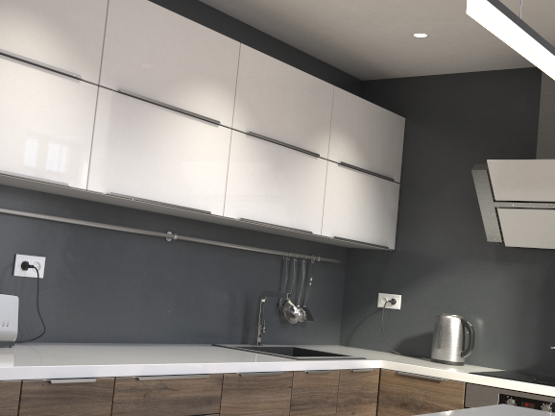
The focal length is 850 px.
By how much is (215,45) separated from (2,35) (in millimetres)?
1137

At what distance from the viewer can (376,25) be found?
428 cm

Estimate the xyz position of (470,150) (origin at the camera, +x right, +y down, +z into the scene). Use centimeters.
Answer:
(109, -33, 494)

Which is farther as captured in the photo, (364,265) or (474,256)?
(364,265)

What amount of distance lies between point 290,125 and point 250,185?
0.44 metres

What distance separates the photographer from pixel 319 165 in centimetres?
442

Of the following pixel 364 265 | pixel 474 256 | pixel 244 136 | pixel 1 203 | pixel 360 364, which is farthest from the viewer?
pixel 364 265

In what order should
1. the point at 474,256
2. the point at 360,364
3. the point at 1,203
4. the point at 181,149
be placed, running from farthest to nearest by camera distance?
the point at 474,256
the point at 360,364
the point at 181,149
the point at 1,203

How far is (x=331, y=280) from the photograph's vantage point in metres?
5.17

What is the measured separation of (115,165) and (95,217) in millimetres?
431

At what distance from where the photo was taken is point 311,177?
436 cm

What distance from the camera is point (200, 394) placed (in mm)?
3244

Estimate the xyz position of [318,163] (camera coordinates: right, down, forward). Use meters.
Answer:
(0.21, -0.23, 4.41)

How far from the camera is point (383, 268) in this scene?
515 cm

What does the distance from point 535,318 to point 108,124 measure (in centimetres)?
261

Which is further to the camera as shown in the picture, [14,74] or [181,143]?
[181,143]

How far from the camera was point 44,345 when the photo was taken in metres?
3.26

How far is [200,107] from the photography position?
11.9 ft

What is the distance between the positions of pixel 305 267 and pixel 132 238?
144 cm

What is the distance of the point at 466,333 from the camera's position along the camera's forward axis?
15.8 ft

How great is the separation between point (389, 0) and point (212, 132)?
1.01 m

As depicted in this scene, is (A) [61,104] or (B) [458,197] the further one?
(B) [458,197]

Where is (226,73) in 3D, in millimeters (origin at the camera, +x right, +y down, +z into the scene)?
(-228, -597, 3770)
